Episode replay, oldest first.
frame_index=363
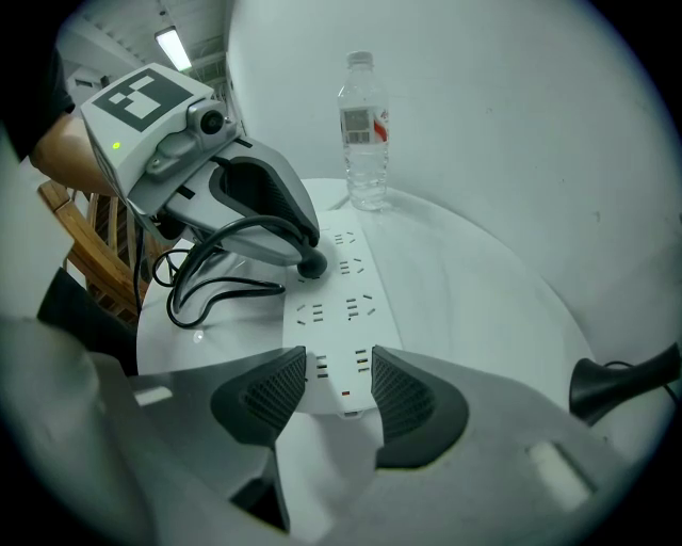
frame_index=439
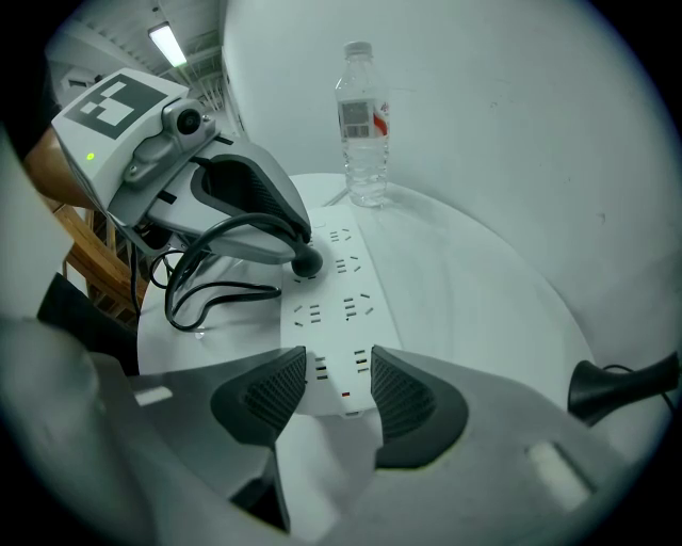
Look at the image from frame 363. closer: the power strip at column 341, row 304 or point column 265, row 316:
power strip at column 341, row 304
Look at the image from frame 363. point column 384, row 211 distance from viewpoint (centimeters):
26
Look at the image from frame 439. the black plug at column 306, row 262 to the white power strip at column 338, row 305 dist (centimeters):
4
